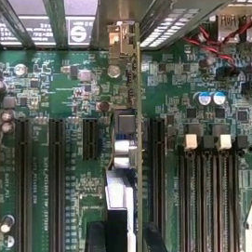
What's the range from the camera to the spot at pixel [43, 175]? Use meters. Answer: About 0.225 m.
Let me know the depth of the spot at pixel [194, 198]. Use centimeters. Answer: 23.8 cm or so.
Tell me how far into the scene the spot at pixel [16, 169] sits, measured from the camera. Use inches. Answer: Close to 8.7 in.
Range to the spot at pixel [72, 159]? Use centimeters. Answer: 22.8 cm or so.
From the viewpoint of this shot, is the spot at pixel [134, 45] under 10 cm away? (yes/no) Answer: no
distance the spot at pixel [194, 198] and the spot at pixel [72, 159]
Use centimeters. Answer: 7.9 cm or so.
